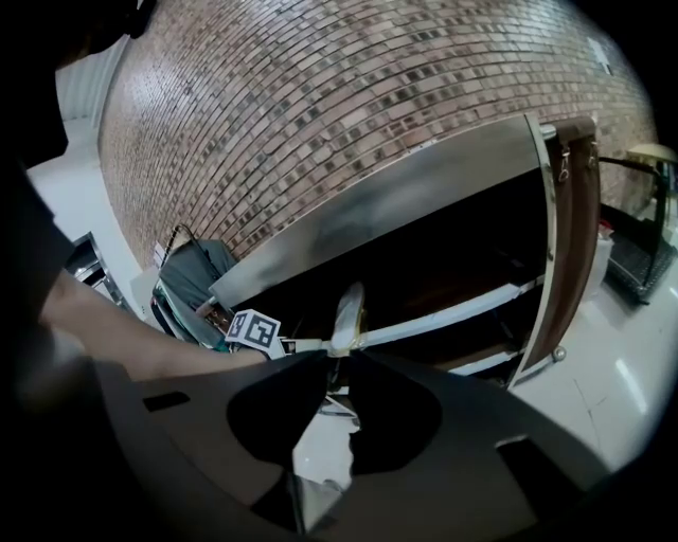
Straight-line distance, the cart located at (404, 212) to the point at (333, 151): 57 centimetres.
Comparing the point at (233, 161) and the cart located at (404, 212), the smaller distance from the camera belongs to the cart located at (404, 212).
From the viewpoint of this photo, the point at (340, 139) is 54 centimetres away.
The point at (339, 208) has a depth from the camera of 21 centimetres.
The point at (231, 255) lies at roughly 95 centimetres from the camera.
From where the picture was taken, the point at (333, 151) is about 58 centimetres away.
